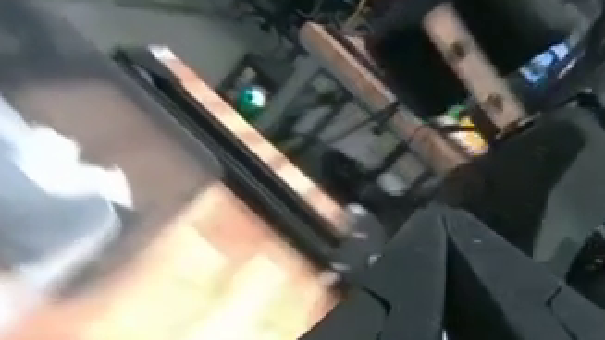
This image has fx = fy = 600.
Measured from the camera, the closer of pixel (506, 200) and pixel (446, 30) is pixel (506, 200).
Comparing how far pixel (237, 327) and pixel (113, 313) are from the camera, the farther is pixel (237, 327).
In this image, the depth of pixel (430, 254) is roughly 3 inches.
